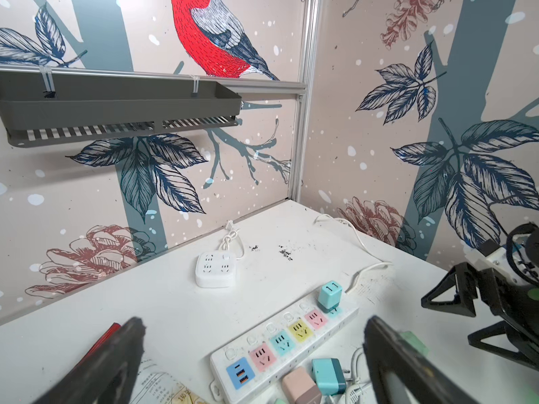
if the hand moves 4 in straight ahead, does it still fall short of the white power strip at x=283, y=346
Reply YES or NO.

YES

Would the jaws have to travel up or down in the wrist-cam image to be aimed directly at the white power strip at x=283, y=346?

Down

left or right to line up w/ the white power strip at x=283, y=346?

Right

